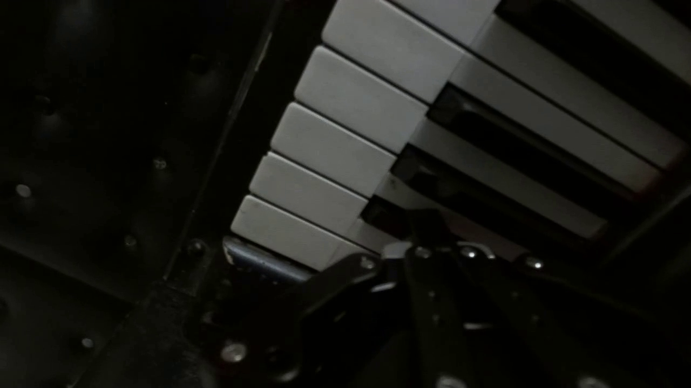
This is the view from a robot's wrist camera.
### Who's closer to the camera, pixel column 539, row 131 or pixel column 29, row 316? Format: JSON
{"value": "pixel column 539, row 131"}

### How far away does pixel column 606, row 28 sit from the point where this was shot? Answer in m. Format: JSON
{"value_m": 0.134}

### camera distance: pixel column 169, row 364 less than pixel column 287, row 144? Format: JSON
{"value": false}

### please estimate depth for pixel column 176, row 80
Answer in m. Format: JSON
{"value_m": 0.430}

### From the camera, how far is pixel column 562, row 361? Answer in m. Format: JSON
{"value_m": 0.074}

